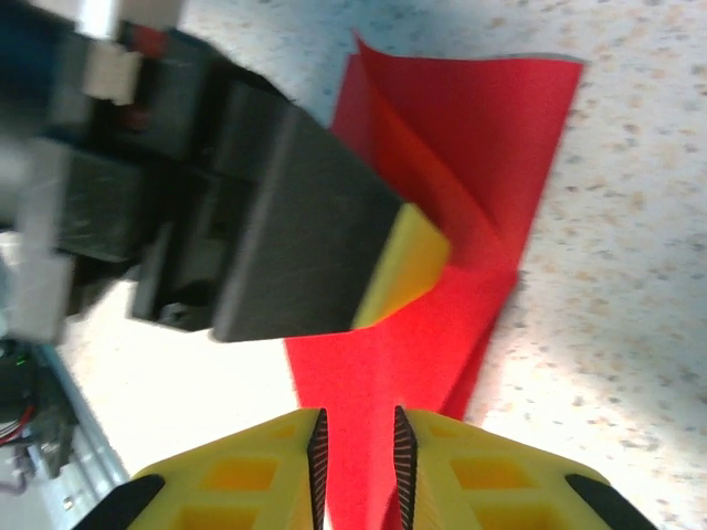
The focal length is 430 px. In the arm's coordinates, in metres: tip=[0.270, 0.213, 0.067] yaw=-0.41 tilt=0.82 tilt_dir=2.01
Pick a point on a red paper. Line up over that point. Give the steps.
Red paper: at (460, 135)
Spot straight below the gripper: (476, 382)
Gap right in the image ≈ -0.003 m
Gap up in the image ≈ 0.082 m
Image right, in the arm's axes = (cos(yaw), sin(yaw)) = (cos(-0.41), sin(-0.41)) = (0.917, -0.399)
Image up, in the arm's axes = (-sin(yaw), cos(yaw)) = (0.399, 0.917)
Move = gap right × image right + gap up × image up = -0.003 × (0.917, -0.399) + 0.082 × (0.399, 0.917) = (0.030, 0.076) m
Target = tip + move = (0.270, 0.213) + (0.030, 0.076) = (0.300, 0.289) m
Length of the move = √(0.030² + 0.076²) = 0.082 m
Lined up before moving (within 0.02 m)? 0.082 ≥ 0.02, so no
